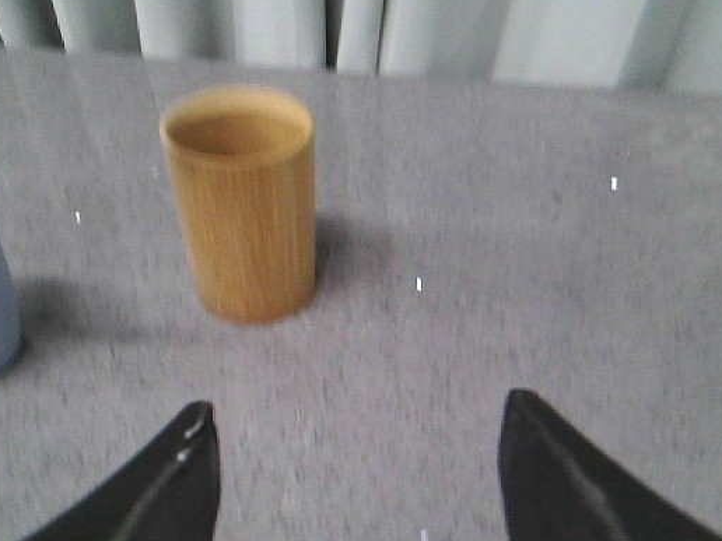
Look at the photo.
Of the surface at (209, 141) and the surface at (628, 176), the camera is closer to the surface at (209, 141).
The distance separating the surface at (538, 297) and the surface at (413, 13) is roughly 325mm.
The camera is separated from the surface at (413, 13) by 647mm.
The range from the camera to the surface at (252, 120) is 402mm.
